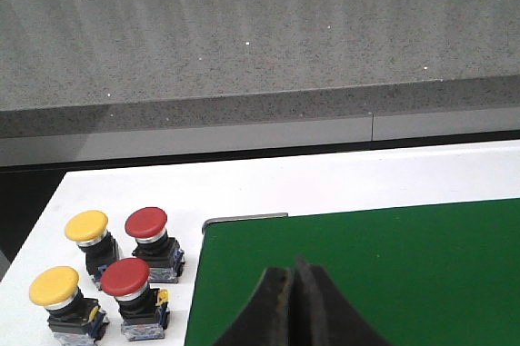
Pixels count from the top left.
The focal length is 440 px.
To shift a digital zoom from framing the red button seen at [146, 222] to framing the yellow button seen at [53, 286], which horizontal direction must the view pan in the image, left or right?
left
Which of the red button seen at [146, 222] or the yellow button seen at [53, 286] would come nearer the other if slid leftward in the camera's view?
the red button
